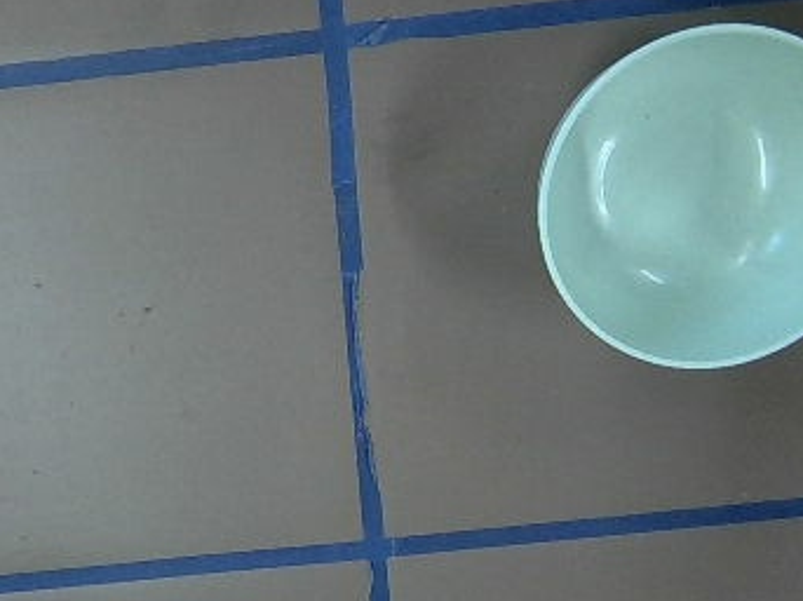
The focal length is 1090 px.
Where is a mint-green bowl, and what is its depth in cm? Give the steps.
Pixel: (714, 177)
Edge pixels: (641, 50), (788, 344)
Size in pixels = √((788 − 641)² + (344 − 50)²) = 329 px
True size ≈ 13.2 cm
Distance = focal length × true size / size in pixels = 1090 × 13.2 / 329 = 43.7 cm
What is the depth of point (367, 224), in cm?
48.3
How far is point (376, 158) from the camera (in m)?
0.475
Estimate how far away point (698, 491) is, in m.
0.516
